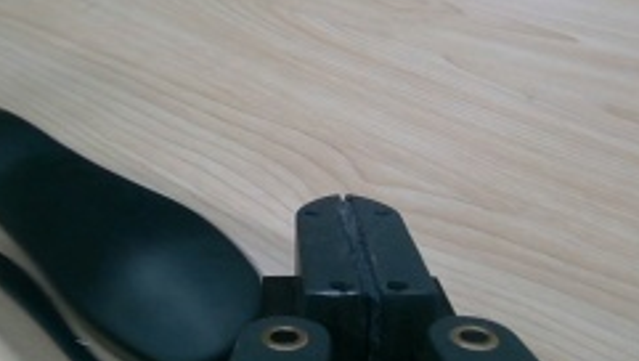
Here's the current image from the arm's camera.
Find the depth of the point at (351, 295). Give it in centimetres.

6.3 cm

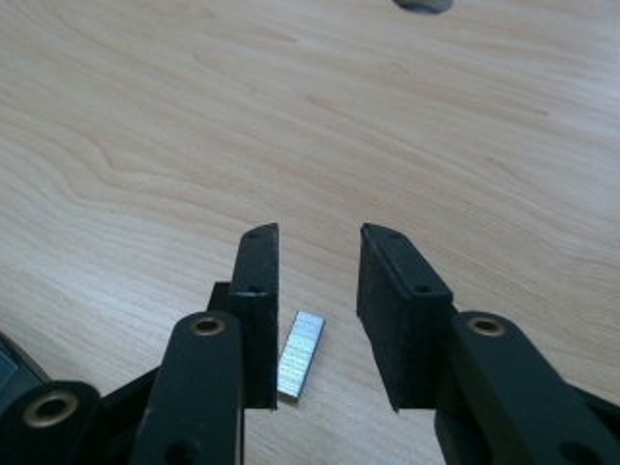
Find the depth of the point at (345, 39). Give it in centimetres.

31.0 cm

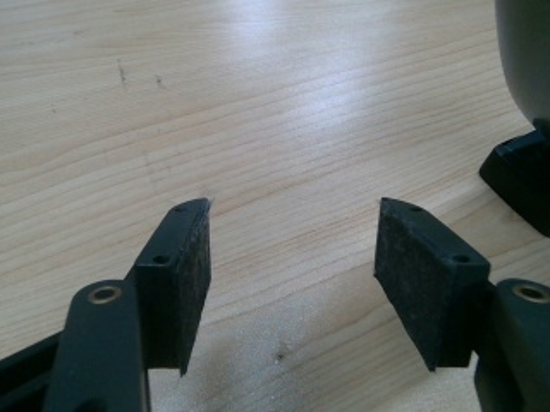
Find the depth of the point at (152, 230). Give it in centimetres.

15.9 cm

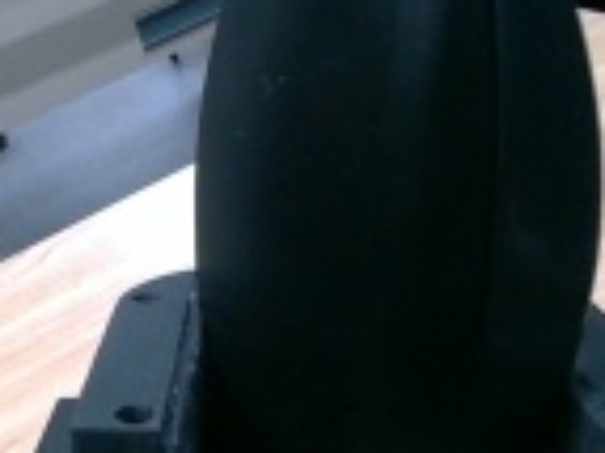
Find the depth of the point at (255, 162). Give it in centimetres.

8.5 cm

